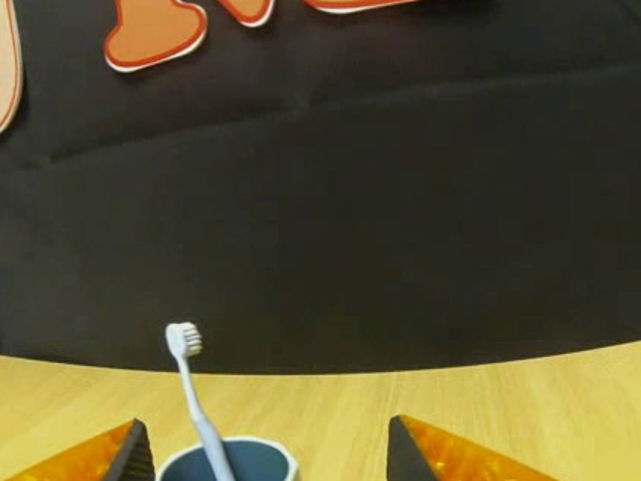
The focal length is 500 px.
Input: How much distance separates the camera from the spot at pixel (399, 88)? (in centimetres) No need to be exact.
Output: About 35 cm.
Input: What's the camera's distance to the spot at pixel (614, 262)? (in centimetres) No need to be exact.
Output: That's 36 cm.
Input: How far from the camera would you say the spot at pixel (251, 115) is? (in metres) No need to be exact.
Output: The depth is 0.39 m.
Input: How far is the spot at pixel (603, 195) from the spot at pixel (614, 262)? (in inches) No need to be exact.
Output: Best guess: 3 in.
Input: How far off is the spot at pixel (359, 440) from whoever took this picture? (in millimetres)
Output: Somewhere near 349 mm.
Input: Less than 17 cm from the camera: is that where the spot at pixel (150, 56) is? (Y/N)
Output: N.
